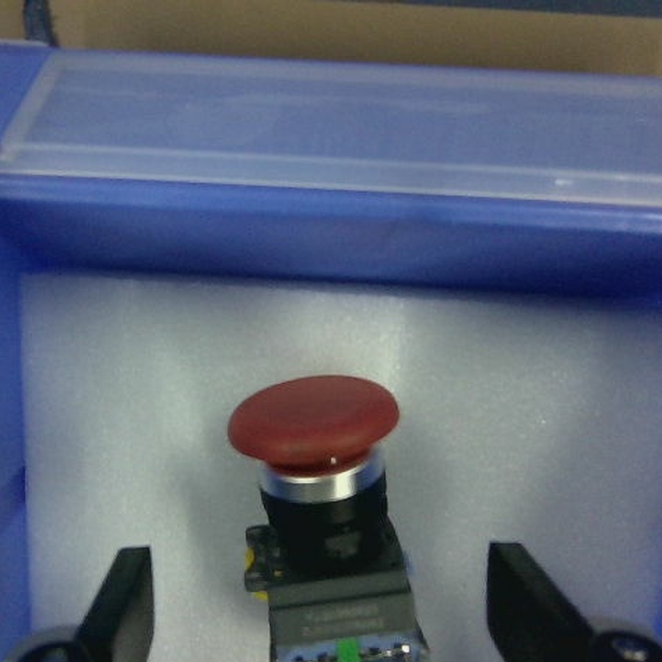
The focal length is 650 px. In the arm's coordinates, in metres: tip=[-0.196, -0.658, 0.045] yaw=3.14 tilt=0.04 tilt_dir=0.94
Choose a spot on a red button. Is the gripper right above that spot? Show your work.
Red button: pixel (309, 425)
Going straight down, the gripper lands at: (317, 568)
Offset right in the image ≈ -0.002 m
Offset up in the image ≈ 0.040 m
Image right, in the arm's axes = (cos(yaw), sin(yaw)) = (cos(3.14), sin(3.14)) = (-1.000, 0.002)
Image up, in the arm's axes = (-sin(yaw), cos(yaw)) = (-0.002, -1.000)
Move = offset right * image right + offset up * image up = -0.002 * (-1.000, 0.002) + 0.040 * (-0.002, -1.000) = (0.002, -0.040) m
Target = tip + move = (-0.196, -0.658) + (0.002, -0.040) = (-0.194, -0.698) m
Length of the move = sqrt(0.002^2 + (-0.040)^2) = 0.040 m
Lined up (within 0.02 m)? 0.040 >= 0.02, so no
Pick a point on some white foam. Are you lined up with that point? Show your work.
White foam: pixel (541, 436)
Going straight down, the gripper lands at: (317, 568)
Offset right in the image ≈ 0.059 m
Offset up in the image ≈ 0.028 m
Image right, in the arm's axes = (cos(yaw), sin(yaw)) = (cos(3.14), sin(3.14)) = (-1.000, 0.002)
Image up, in the arm's axes = (-sin(yaw), cos(yaw)) = (-0.002, -1.000)
Move = offset right * image right + offset up * image up = 0.059 * (-1.000, 0.002) + 0.028 * (-0.002, -1.000) = (-0.059, -0.028) m
Target = tip + move = (-0.196, -0.658) + (-0.059, -0.028) = (-0.255, -0.686) m
Length of the move = sqrt((-0.059)^2 + (-0.028)^2) = 0.065 m
Lined up (within 0.02 m)? 0.065 >= 0.02, so no
